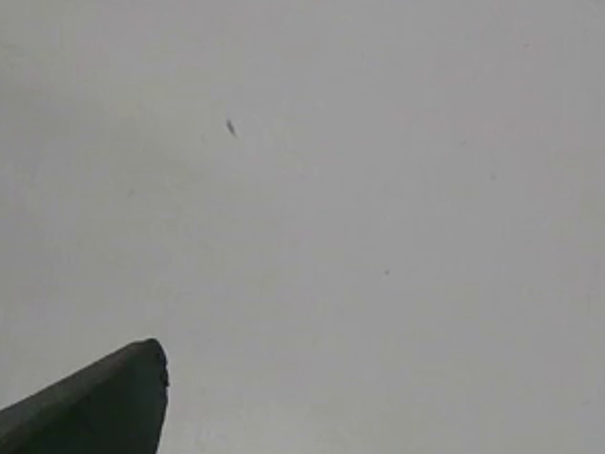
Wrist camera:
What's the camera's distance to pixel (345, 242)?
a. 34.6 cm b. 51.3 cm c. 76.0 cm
a
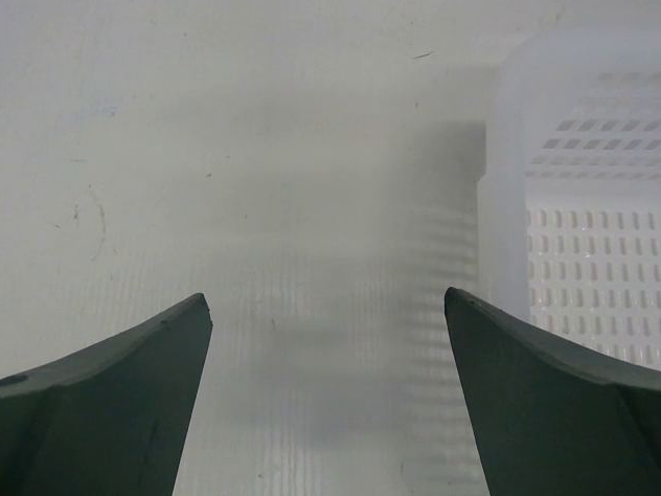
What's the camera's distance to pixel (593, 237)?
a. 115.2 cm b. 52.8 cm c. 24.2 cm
c
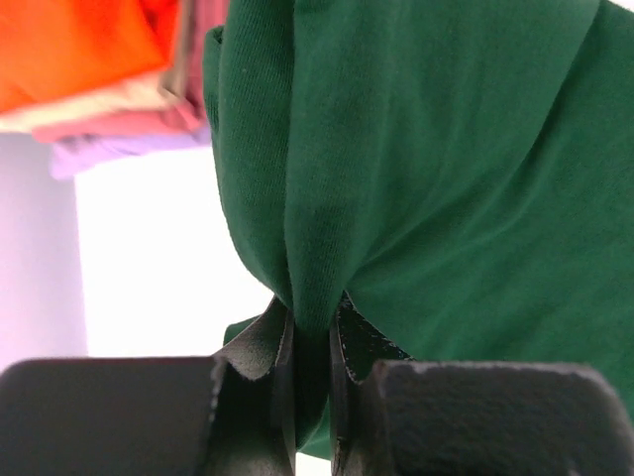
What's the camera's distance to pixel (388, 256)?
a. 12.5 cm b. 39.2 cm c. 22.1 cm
a
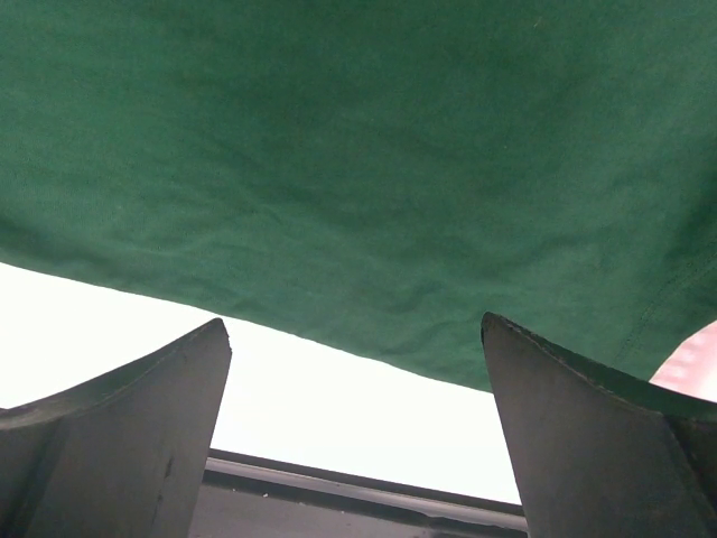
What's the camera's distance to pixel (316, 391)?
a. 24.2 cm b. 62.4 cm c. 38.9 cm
a
